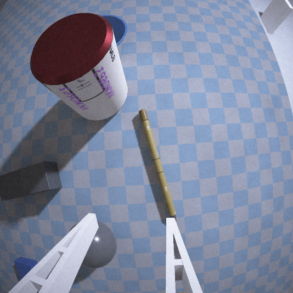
Q1. gripper axis vs the pen at 157,164: inside 1.2in?
A1. yes

Q2. gripper axis vs the ball: inside 1in?
A2. no

Q3. gripper axis vs the can at 81,65: inside 2in?
A3. no

Q4. Q: lateral offset of the block at 29,180 from the end effector's fingertips. (Unit: inches)
A4. 5.6 left

Q5. please estimate depth for the can at 81,65
(Unit: inches) Number only.
A5. 4.0

Q6. By how much should the gripper move forward to bring its tips level with the ball (inches)? Number only.
A6. 1.7

